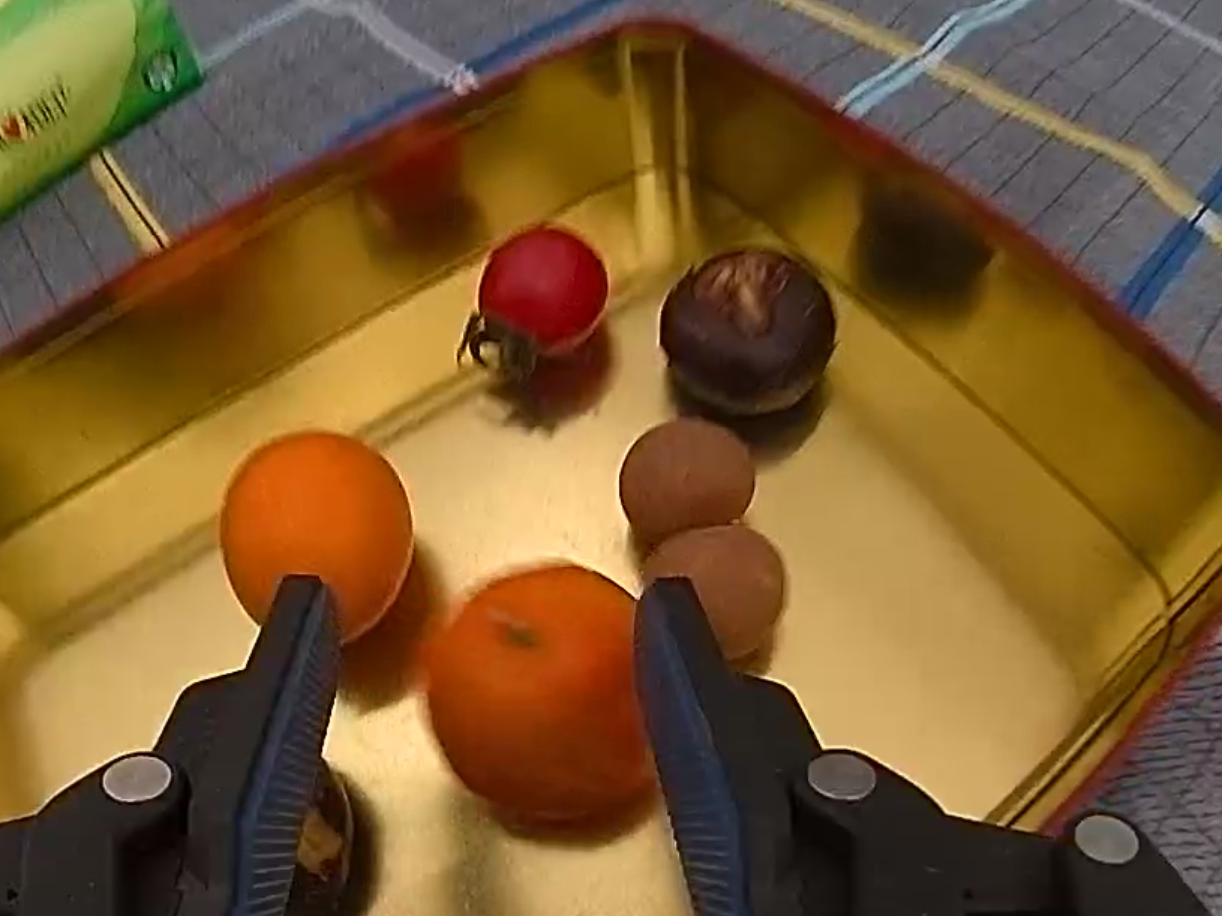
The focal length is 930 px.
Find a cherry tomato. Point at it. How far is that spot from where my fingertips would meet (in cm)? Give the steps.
Where the fingertips would meet: pixel (488, 619), depth ≈ 12.9 cm
Cherry tomato: pixel (542, 285), depth ≈ 19.2 cm
Ahead = object depth - fingertip depth = 19.2 - 12.9 = 6.3 cm
Right of the fingertips ≈ 1.2 cm
Down from the fingertips ≈ -5.3 cm
Distance = √(ahead² + right² + down²) = √(6.3² + 1.2² + (-5.3)²) = 8.3 cm
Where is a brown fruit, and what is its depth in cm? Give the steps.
Pixel: (682, 474)
Edges: (620, 496), (751, 457)
Apparent size = √((751 - 620)² + (496 - 457)²) = 137 px
Actual size ≈ 2.5 cm
Distance from the camera = focal length · actual size / apparent size = 930 · 2.5 / 137 = 17.0 cm
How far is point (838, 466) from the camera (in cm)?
17.8
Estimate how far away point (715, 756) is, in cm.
8.4
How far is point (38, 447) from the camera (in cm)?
19.4
